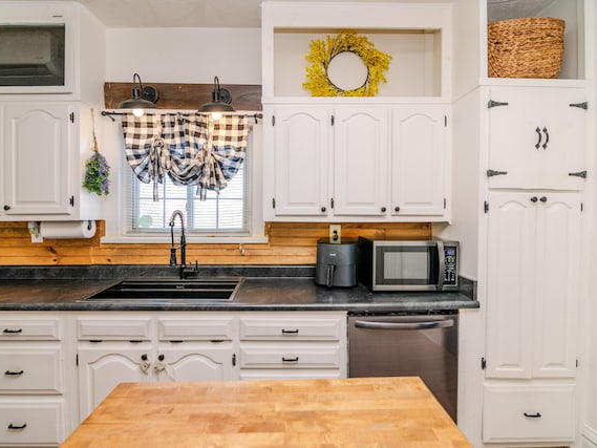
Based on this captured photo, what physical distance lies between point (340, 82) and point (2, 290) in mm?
2564

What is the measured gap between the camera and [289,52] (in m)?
2.50

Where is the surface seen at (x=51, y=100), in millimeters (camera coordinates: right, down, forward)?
(-1525, -765, 2155)

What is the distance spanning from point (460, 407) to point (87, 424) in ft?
6.26

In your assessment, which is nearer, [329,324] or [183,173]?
[329,324]

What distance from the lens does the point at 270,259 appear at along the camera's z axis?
257 centimetres

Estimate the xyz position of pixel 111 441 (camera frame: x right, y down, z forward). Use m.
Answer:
(-0.42, 0.49, 0.79)

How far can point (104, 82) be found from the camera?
250 cm

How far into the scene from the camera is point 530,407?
6.62 feet

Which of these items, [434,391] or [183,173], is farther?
[183,173]

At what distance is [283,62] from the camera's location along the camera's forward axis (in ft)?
8.21

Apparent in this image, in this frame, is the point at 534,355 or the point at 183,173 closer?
the point at 534,355

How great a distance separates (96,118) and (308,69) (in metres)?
1.49

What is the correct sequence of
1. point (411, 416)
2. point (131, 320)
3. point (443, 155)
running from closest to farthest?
1. point (411, 416)
2. point (131, 320)
3. point (443, 155)

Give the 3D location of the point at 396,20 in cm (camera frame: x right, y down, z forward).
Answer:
(62, -131, 229)

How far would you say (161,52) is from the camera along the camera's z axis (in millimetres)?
2559

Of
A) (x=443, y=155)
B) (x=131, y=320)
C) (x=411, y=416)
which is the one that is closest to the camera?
(x=411, y=416)

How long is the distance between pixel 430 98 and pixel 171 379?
2.26 meters

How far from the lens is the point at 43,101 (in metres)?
2.15

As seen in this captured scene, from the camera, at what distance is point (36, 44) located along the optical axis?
215 cm

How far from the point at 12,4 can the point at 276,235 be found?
2.20 m

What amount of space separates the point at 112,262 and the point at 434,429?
7.80 feet

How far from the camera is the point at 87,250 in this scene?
2.52 metres
